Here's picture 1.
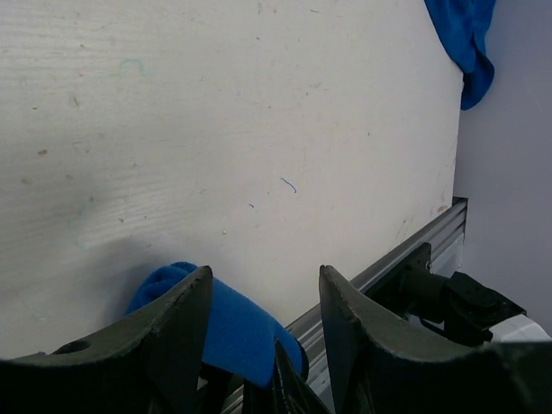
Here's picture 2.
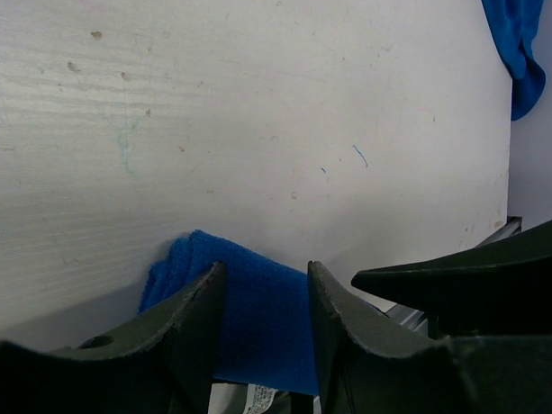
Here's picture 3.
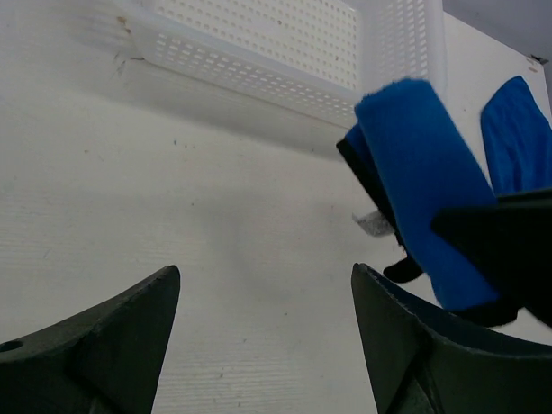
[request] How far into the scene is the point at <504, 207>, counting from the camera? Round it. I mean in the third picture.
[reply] About 18 centimetres from the camera.
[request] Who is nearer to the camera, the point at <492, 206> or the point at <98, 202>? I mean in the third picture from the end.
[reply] The point at <98, 202> is in front.
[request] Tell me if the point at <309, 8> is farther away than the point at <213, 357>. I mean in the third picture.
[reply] Yes
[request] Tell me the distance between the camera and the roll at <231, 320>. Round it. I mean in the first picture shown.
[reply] The camera is 20 centimetres from the roll at <231, 320>.
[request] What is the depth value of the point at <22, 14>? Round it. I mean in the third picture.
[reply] Depth: 31 centimetres.
